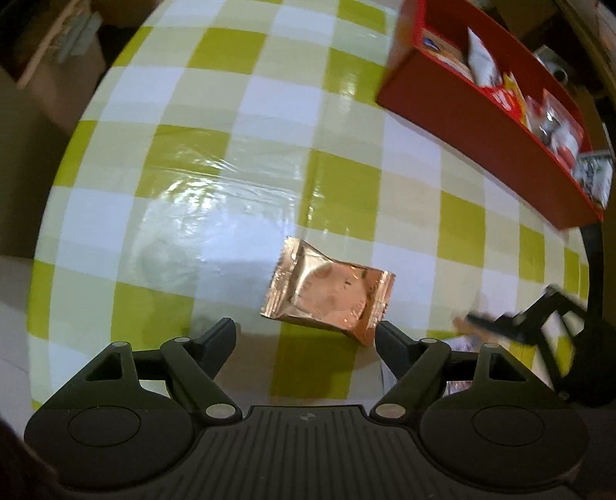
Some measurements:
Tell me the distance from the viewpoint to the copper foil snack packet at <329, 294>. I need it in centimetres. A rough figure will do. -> 18 cm
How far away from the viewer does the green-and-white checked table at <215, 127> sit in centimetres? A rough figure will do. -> 17 cm
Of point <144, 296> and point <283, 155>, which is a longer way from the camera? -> point <283, 155>
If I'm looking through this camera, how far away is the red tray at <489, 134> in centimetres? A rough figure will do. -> 18 cm
